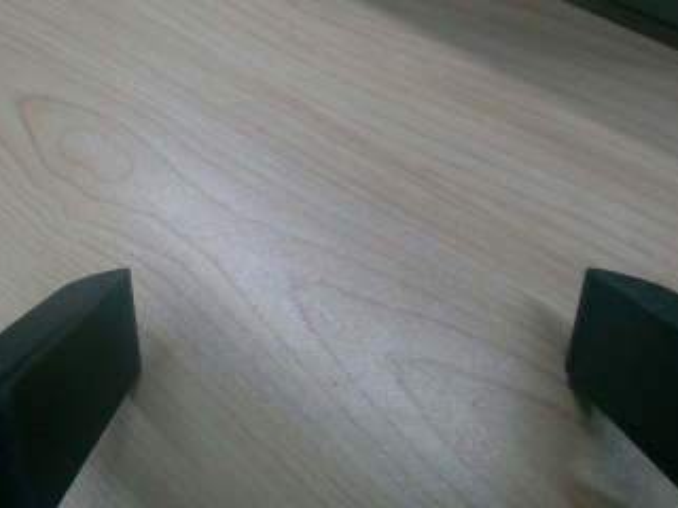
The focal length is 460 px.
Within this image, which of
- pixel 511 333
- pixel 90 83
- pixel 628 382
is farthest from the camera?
pixel 90 83

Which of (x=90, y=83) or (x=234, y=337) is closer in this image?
(x=234, y=337)

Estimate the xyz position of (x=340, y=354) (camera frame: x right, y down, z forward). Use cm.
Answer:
(0.0, 1.9, 8.6)

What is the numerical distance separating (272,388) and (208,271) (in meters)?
0.027

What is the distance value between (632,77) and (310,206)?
0.089 meters

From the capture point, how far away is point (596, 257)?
9.7cm

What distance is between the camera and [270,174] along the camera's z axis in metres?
0.104

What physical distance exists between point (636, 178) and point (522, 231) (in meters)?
0.031

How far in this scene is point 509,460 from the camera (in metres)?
0.080

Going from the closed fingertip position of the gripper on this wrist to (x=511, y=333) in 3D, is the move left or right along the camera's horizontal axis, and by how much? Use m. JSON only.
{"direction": "right", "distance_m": 0.031}

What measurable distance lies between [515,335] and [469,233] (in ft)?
0.074

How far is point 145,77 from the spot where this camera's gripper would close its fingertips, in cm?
7.4

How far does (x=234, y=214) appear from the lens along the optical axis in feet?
0.324

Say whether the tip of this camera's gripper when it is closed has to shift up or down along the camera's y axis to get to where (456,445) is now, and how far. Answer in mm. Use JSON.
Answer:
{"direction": "down", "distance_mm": 26}

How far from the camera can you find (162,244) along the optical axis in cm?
9.5

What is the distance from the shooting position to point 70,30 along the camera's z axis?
4.82 inches

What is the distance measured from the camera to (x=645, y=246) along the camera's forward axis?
9.9 cm

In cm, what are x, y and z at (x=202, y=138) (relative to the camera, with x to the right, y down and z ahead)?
(-3.2, -2.7, 10.7)

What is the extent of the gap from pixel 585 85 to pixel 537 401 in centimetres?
8.1

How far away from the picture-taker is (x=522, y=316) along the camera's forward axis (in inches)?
3.59

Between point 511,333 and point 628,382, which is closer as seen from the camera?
point 628,382

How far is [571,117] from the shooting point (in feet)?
0.372

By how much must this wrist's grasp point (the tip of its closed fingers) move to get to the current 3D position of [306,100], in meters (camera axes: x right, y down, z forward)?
(-0.010, -0.045, 0.001)

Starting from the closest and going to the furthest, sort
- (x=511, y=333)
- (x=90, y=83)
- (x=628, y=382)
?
(x=628, y=382), (x=511, y=333), (x=90, y=83)

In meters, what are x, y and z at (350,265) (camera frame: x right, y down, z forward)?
(0.002, 0.002, 0.094)

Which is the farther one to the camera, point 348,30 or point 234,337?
point 348,30

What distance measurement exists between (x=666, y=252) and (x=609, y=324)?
4.0 cm
